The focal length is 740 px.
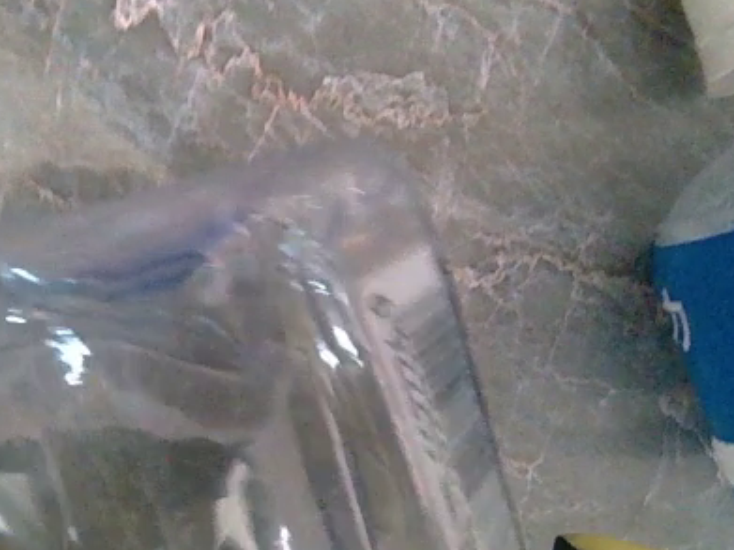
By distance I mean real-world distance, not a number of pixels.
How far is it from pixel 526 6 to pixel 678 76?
32mm

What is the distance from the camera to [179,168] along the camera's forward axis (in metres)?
0.101

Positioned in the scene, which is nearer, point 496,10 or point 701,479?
point 496,10

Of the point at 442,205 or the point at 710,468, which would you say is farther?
the point at 710,468

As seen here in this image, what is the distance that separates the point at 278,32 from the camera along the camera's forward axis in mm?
106

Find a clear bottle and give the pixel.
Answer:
(211, 413)

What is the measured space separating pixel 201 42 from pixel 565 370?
0.079 metres

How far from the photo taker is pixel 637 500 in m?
0.135

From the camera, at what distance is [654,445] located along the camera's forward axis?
0.447 ft

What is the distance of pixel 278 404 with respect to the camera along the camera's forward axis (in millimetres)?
104

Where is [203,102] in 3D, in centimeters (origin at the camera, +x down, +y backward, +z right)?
(-2.4, -10.2, -2.3)

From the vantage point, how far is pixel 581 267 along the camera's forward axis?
12.9 centimetres

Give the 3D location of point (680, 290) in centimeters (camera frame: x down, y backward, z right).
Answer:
(0.2, -11.4, 4.6)

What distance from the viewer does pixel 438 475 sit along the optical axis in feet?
0.383

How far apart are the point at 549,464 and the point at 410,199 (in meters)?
0.051

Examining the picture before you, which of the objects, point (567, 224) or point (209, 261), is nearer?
point (209, 261)

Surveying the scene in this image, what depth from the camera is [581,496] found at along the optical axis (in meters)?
0.130

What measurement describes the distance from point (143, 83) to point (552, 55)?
6.6cm
